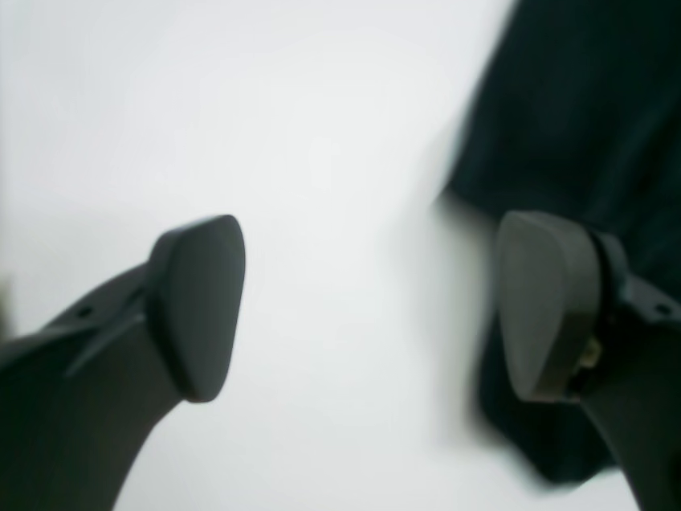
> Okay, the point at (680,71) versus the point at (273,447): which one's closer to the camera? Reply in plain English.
The point at (680,71), it seems.
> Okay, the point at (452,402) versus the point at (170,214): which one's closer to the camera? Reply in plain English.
The point at (452,402), it seems.
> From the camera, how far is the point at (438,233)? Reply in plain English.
It's about 239mm away.
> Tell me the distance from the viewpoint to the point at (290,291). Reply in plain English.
The point at (290,291) sits about 259mm away.
